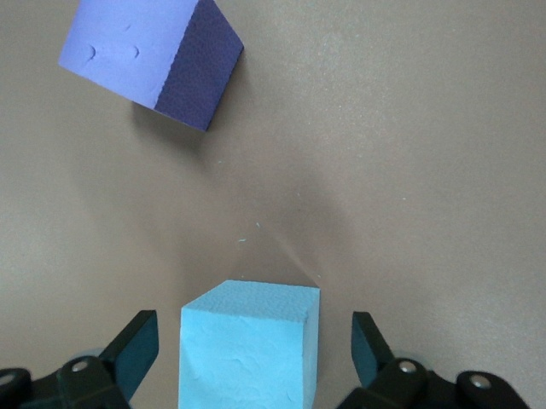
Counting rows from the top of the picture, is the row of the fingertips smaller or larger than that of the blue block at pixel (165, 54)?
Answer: larger
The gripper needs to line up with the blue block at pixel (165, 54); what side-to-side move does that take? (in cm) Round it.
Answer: left: 4
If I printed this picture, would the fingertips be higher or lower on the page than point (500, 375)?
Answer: higher
